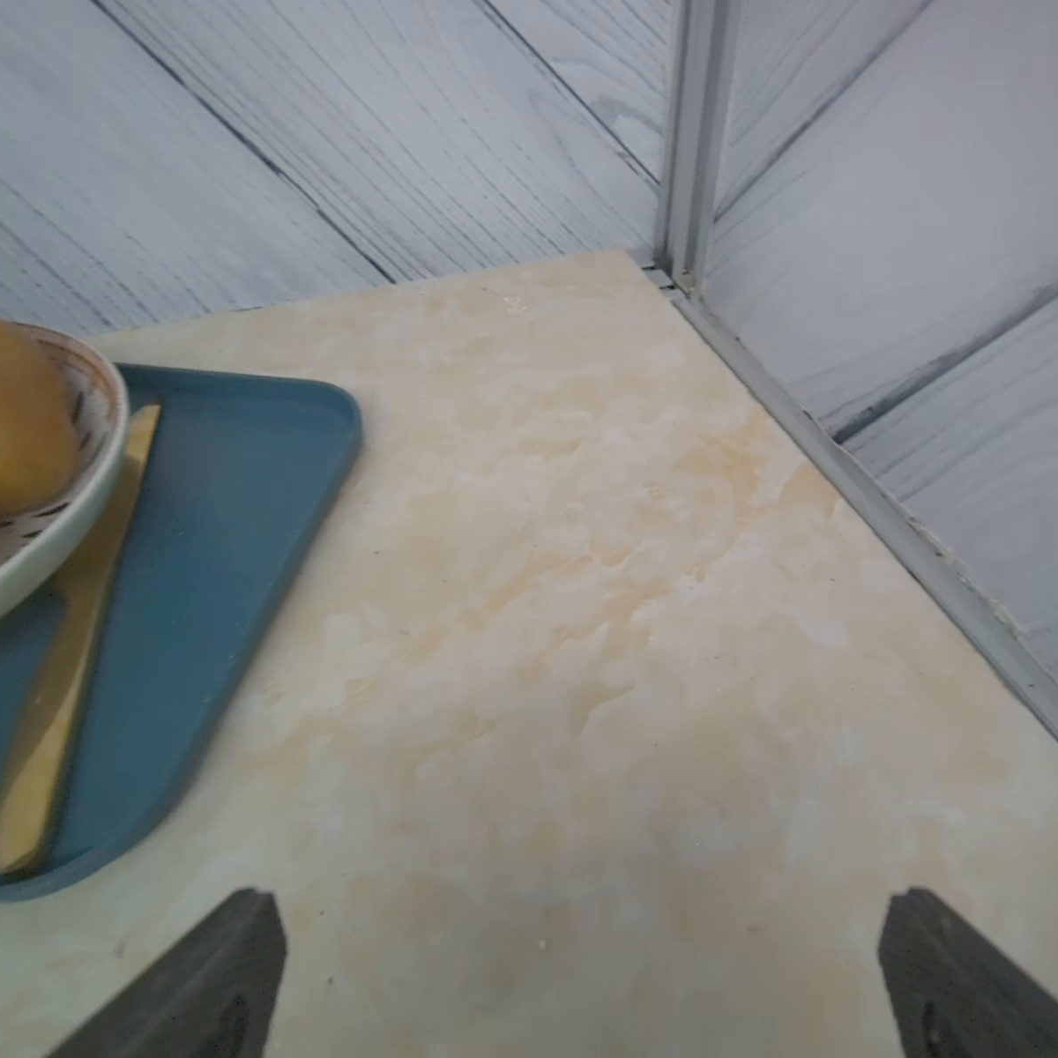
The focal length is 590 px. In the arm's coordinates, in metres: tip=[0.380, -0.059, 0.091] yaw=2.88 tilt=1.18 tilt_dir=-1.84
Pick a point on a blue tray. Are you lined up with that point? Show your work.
Blue tray: at (248, 523)
Where the gripper would land, going straight down: (596, 975)
Error right in the image ≈ -0.147 m
Error up in the image ≈ 0.144 m
Image right, in the arm's axes = (cos(yaw), sin(yaw)) = (cos(2.88), sin(2.88)) = (-0.966, 0.259)
Image up, in the arm's axes = (-sin(yaw), cos(yaw)) = (-0.259, -0.966)
Move = error right × image right + error up × image up = -0.147 × (-0.966, 0.259) + 0.144 × (-0.259, -0.966) = (0.105, -0.177) m
Target = tip + move = (0.380, -0.059) + (0.105, -0.177) = (0.485, -0.236) m
Distance to move = √(0.105² + (-0.177)²) = 0.206 m
Lined up (within 0.02 m)? 0.206 ≥ 0.02, so no
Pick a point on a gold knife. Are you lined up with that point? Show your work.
Gold knife: at (36, 765)
Where the gripper would land, going straight down: (596, 975)
Error right in the image ≈ -0.167 m
Error up in the image ≈ 0.045 m
Image right, in the arm's axes = (cos(yaw), sin(yaw)) = (cos(2.88), sin(2.88)) = (-0.966, 0.259)
Image up, in the arm's axes = (-sin(yaw), cos(yaw)) = (-0.259, -0.966)
Move = error right × image right + error up × image up = -0.167 × (-0.966, 0.259) + 0.045 × (-0.259, -0.966) = (0.150, -0.087) m
Target = tip + move = (0.380, -0.059) + (0.150, -0.087) = (0.530, -0.146) m
Distance to move = √(0.150² + (-0.087)²) = 0.173 m
Lined up (within 0.02 m)? 0.173 ≥ 0.02, so no
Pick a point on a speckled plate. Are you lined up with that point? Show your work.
Speckled plate: at (30, 556)
Where the gripper would land, going straight down: (596, 975)
Error right in the image ≈ -0.181 m
Error up in the image ≈ 0.095 m
Image right, in the arm's axes = (cos(yaw), sin(yaw)) = (cos(2.88), sin(2.88)) = (-0.966, 0.259)
Image up, in the arm's axes = (-sin(yaw), cos(yaw)) = (-0.259, -0.966)
Move = error right × image right + error up × image up = -0.181 × (-0.966, 0.259) + 0.095 × (-0.259, -0.966) = (0.150, -0.139) m
Target = tip + move = (0.380, -0.059) + (0.150, -0.139) = (0.530, -0.198) m
Distance to move = √(0.150² + (-0.139)²) = 0.205 m
Lined up (within 0.02 m)? 0.205 ≥ 0.02, so no
